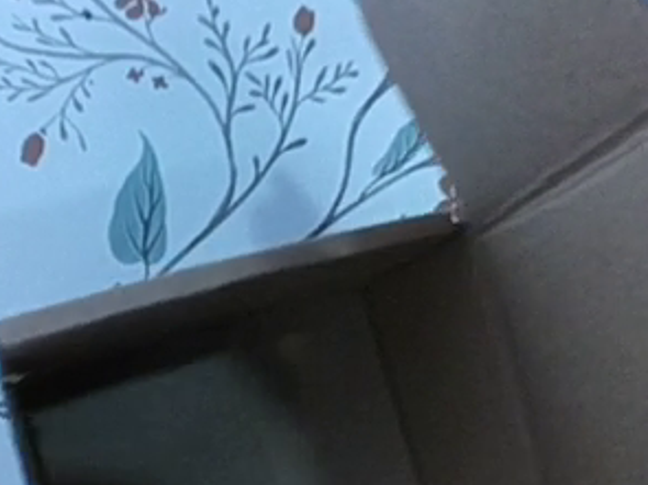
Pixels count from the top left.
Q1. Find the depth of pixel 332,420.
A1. 0.179 m

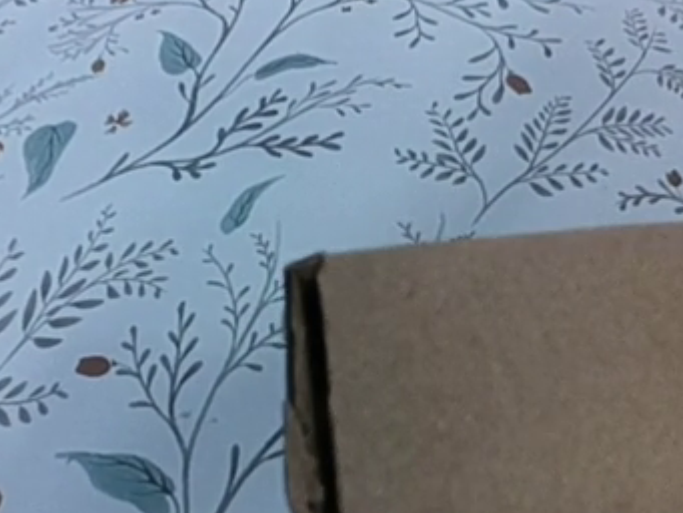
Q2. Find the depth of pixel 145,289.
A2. 0.177 m

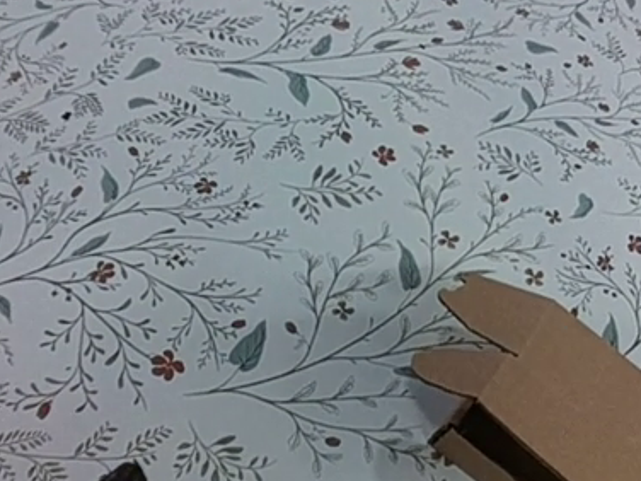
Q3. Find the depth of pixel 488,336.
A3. 0.252 m

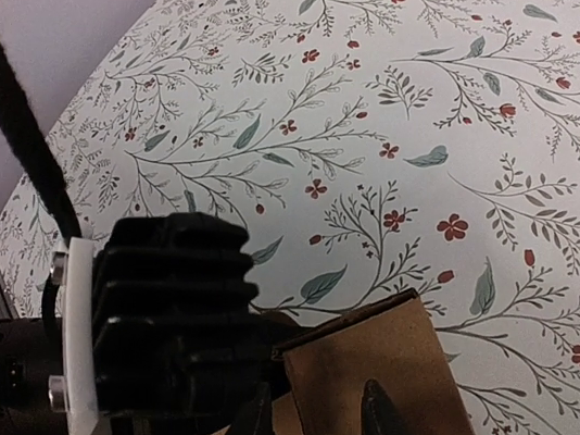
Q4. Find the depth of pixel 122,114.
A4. 0.398 m

